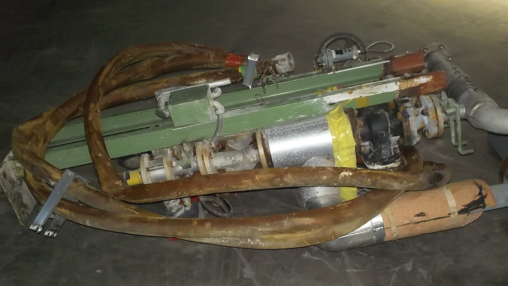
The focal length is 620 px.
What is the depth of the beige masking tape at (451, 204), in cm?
238.8
